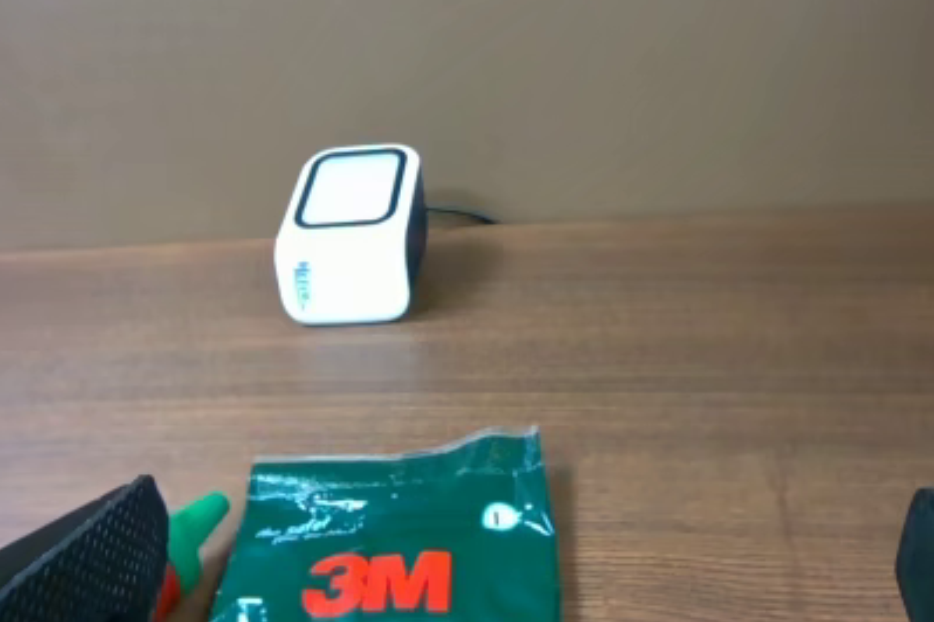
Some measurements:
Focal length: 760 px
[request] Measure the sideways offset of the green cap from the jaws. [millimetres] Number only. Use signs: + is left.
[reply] 148
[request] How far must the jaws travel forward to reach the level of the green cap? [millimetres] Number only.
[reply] 176
